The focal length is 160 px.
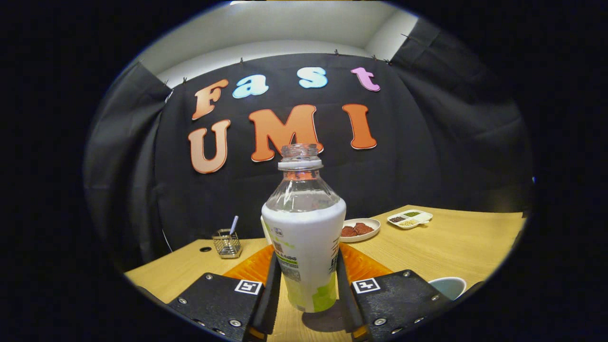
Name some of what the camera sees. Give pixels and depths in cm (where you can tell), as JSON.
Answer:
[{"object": "white-labelled clear plastic bottle", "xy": [304, 228]}, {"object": "white square marker", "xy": [249, 286], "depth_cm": 6.2}]

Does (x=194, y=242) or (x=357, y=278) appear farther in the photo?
(x=194, y=242)

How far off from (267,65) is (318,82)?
389mm

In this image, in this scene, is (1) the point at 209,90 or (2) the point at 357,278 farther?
(1) the point at 209,90

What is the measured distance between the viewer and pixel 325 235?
0.090m

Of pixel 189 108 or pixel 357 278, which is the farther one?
pixel 189 108

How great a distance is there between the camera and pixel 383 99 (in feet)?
2.476

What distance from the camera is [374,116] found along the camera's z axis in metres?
0.723

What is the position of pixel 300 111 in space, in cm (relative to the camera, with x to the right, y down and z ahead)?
(-4.0, -35.0, 67.0)

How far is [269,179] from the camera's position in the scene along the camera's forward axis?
63.9cm

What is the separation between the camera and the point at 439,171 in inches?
29.27

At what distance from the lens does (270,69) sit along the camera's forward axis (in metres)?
0.715

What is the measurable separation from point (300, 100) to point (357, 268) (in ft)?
2.571

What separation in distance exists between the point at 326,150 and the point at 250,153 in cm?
33.3

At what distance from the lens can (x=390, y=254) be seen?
280 mm

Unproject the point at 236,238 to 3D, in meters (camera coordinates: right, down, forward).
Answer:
(-0.227, 0.219, 0.415)

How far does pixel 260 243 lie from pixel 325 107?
74.5cm

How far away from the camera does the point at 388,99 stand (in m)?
0.763
